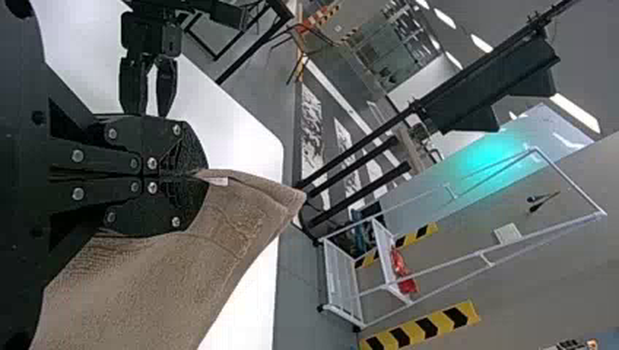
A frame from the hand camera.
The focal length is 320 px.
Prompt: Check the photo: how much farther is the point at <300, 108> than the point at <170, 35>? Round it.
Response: around 3.4 m

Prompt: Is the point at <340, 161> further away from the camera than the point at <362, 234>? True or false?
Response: false

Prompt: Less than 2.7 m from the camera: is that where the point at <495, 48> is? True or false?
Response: true

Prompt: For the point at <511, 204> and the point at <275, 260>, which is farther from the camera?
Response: the point at <511, 204>

